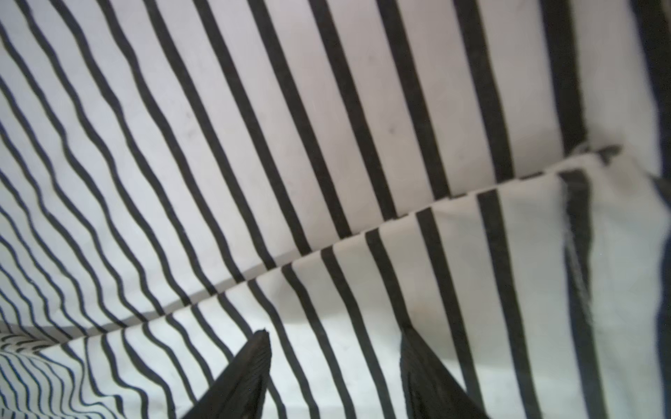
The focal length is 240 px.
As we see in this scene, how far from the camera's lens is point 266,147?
8.9 cm

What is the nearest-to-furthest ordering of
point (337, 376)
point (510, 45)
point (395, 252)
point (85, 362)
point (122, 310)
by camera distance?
1. point (510, 45)
2. point (395, 252)
3. point (337, 376)
4. point (122, 310)
5. point (85, 362)

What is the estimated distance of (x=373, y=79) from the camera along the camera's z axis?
75 mm

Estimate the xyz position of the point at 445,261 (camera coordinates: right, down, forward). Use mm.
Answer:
(40, 18, 85)

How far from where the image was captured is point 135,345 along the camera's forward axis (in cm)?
14.3

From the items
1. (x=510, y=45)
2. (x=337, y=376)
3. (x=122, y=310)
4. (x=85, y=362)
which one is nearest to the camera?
(x=510, y=45)

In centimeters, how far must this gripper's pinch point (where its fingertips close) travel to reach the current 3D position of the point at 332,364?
2.5

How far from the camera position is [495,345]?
0.297ft

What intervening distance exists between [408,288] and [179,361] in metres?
0.140

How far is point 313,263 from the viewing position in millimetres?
99

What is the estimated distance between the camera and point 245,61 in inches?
3.24

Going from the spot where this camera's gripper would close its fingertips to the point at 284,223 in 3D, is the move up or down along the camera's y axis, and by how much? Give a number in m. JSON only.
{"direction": "up", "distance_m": 0.045}

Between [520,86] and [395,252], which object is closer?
[520,86]

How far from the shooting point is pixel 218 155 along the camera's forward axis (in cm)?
9.5

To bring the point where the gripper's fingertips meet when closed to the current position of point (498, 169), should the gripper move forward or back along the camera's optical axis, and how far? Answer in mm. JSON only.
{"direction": "back", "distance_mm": 21}

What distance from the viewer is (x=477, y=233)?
0.080m

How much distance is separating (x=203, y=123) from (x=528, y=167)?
0.115m

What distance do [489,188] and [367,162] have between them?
4.1 cm

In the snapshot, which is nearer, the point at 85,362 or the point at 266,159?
the point at 266,159

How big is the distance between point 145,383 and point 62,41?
7.03 inches

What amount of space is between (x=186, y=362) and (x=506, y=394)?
163 mm

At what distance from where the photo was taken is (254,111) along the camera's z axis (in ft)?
0.284

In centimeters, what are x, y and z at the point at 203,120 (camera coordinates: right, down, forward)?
(-5.1, -3.2, 9.2)

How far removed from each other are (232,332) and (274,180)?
0.265ft

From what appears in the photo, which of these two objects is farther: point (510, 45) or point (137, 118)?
point (137, 118)

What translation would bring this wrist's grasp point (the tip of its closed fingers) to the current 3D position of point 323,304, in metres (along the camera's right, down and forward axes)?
(-0.006, -0.011, 0.008)

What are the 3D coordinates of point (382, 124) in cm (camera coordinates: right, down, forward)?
(1.6, -2.6, 7.8)
